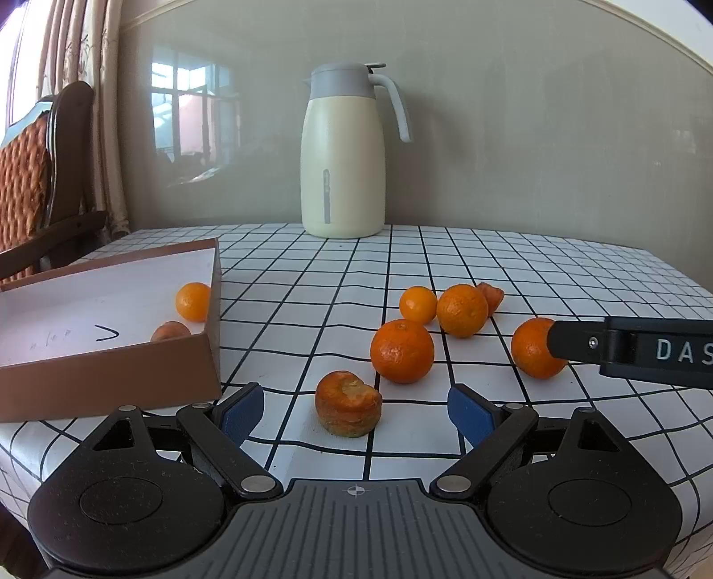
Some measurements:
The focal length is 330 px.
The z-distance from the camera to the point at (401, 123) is 42.3 centimeters.
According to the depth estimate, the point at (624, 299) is 30.5 centimeters from the camera.
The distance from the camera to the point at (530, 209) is 55.7 centimeters.
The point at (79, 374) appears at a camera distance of 14.2 centimeters.
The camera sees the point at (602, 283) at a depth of 34.9 centimeters.
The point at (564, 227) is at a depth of 55.8 centimeters.
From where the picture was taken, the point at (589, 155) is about 48.7 centimeters away.
